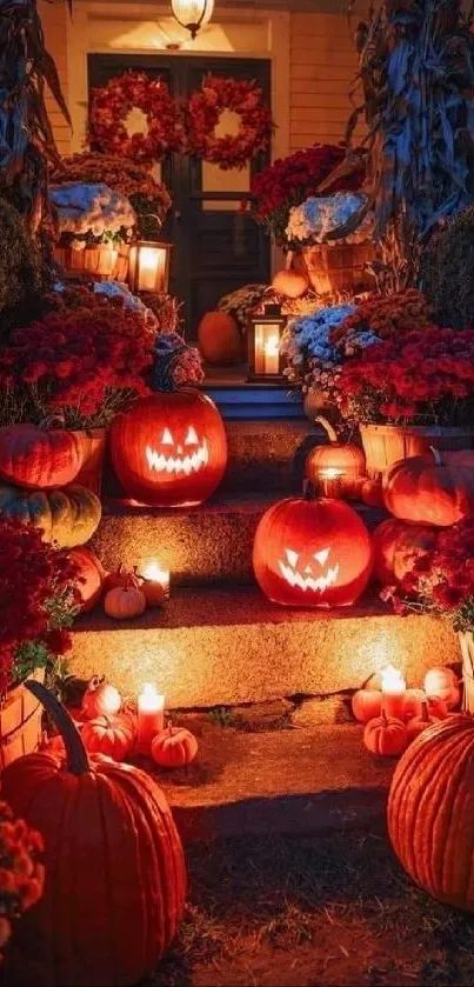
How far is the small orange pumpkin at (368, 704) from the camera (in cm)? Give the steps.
Edge pixels: (365, 689), (365, 724)
Physical span: about 11.7 cm
Apparent span = 724 - 689 = 35 px
Focal length: about 1130 px
Depth = focal length * physical span / apparent span = 1130 * 11.7 / 35 = 377.7 cm
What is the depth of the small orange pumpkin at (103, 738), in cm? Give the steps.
Edge pixels: (82, 738), (133, 738)
Physical span: about 15.3 cm
Apparent span = 133 - 82 = 51 px
Depth = focal length * physical span / apparent span = 1130 * 15.3 / 51 = 339.0 cm
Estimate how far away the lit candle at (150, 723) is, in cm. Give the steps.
Edge pixels: (148, 683), (148, 753)
Physical span: about 21.7 cm
Apparent span = 753 - 683 = 70 px
Depth = focal length * physical span / apparent span = 1130 * 21.7 / 70 = 350.3 cm
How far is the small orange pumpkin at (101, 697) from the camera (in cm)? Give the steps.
Edge pixels: (95, 676), (95, 718)
Physical span: about 13.4 cm
Apparent span = 718 - 676 = 42 px
Depth = focal length * physical span / apparent span = 1130 * 13.4 / 42 = 360.5 cm
